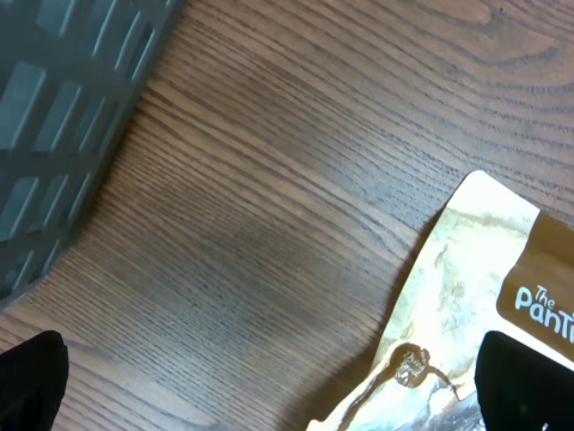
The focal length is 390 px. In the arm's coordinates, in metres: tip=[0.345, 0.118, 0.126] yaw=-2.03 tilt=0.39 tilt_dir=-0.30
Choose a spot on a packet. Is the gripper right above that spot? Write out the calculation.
Packet: pixel (510, 275)
Where the gripper would land: (278, 259)
Gap right in the picture ~ 0.121 m
Gap up in the picture ~ -0.003 m
Picture right, in the arm's axes = (cos(yaw), sin(yaw)) = (cos(-2.03), sin(-2.03)) = (-0.443, -0.896)
Picture up, in the arm's axes = (-sin(yaw), cos(yaw)) = (0.896, -0.443)
Move = gap right * picture right + gap up * picture up = 0.121 * (-0.443, -0.896) + (-0.003) * (0.896, -0.443) = (-0.056, -0.107) m
Goal = tip + move = (0.345, 0.118) + (-0.056, -0.107) = (0.289, 0.011) m
Distance to move = sqrt((-0.056)**2 + (-0.107)**2) = 0.121 m
Lined up (within 0.02 m)? 0.121 >= 0.02, so no
